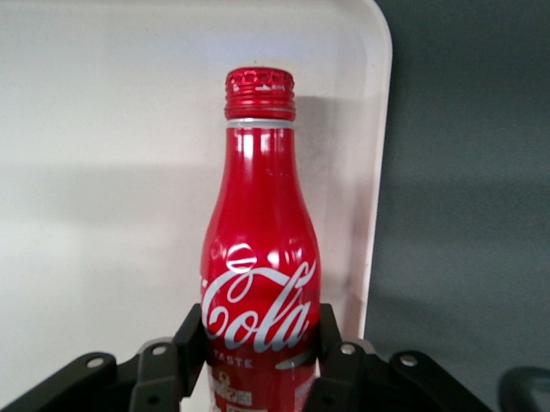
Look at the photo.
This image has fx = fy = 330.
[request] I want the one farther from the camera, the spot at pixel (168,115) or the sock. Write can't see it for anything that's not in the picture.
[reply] can't see it
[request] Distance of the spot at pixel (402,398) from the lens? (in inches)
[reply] 3.6 inches.
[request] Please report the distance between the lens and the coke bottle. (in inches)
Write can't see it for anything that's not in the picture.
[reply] 4.6 inches.
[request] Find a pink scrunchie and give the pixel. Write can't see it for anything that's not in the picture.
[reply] can't see it
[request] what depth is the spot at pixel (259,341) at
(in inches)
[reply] 4.7 inches.
